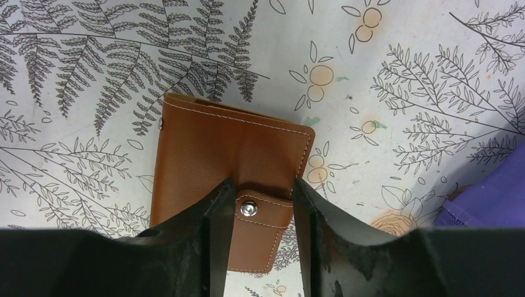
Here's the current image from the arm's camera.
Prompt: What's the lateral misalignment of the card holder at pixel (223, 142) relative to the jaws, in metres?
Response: 0.020 to the left

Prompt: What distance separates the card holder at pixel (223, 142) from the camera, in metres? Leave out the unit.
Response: 0.136

